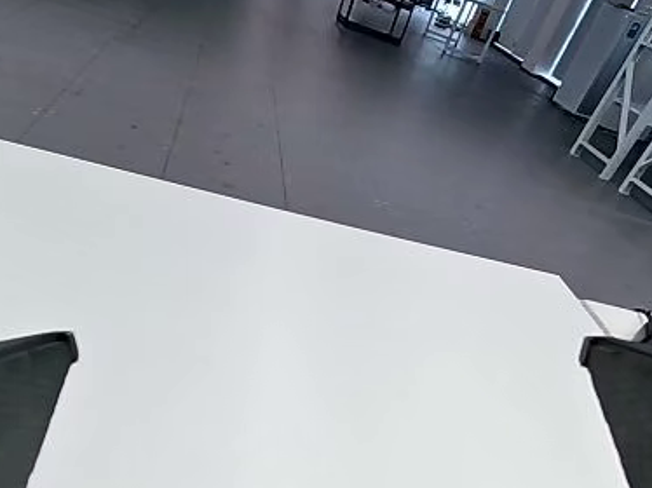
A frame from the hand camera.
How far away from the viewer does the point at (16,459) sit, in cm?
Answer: around 8.0 centimetres
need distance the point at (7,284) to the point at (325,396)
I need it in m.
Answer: around 0.198 metres
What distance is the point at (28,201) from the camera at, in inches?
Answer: around 15.1 inches
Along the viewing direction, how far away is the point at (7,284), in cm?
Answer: around 31.2 centimetres
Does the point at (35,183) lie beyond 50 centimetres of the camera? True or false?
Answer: false
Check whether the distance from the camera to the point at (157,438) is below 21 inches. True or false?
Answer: true
